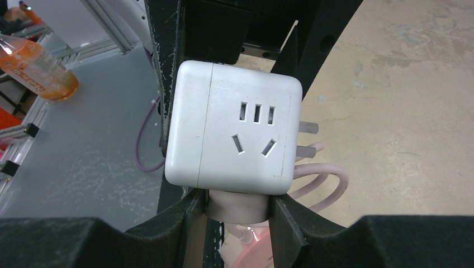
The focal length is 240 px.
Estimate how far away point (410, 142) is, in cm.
33.9
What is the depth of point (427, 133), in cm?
33.9
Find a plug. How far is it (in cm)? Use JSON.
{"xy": [231, 154], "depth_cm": 10.4}
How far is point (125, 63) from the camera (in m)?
0.68
